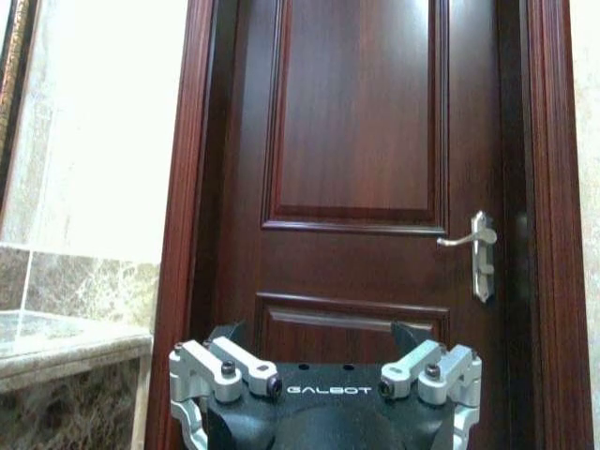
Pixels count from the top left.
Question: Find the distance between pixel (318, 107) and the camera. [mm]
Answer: 778 millimeters

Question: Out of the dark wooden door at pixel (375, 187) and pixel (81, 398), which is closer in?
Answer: Pixel (81, 398)

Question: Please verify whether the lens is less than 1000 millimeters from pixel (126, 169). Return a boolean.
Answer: True

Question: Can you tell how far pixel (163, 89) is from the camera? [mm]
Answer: 752 millimeters

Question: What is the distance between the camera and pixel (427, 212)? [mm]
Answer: 687 millimeters

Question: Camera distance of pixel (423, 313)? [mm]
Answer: 664 millimeters

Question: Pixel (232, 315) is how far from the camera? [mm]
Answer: 758 millimeters

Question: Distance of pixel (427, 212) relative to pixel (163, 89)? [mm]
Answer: 667 millimeters

